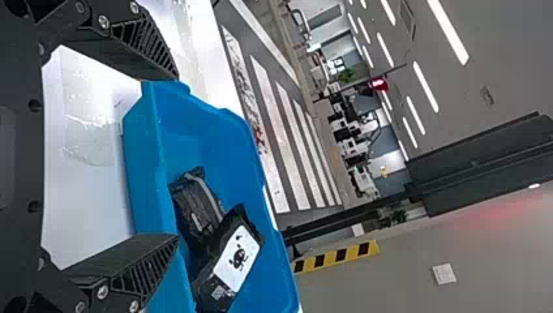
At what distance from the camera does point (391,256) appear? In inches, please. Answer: 85.5 in.
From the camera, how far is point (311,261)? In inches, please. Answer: 93.8 in.
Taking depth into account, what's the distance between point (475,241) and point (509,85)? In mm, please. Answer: 2234 mm.
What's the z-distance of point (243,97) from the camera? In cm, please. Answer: 301.8 cm.
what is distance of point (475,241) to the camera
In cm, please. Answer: 199.3 cm.
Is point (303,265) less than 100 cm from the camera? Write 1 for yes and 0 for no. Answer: 0
